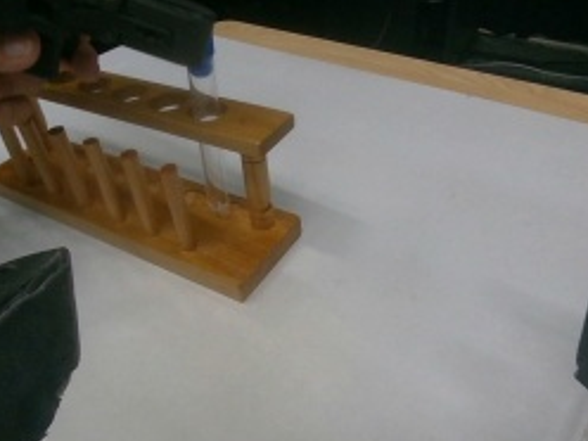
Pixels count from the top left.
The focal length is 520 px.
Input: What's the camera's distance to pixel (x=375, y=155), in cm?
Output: The camera is 40.2 cm from pixel (x=375, y=155).
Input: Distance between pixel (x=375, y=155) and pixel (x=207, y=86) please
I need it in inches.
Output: About 6.7 in.
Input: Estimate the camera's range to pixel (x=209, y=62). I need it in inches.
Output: It's about 10.3 in away.
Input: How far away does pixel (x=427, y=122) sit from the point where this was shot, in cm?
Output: It's about 43.6 cm away.
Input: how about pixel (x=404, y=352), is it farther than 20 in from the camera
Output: No
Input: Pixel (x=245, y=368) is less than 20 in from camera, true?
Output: Yes
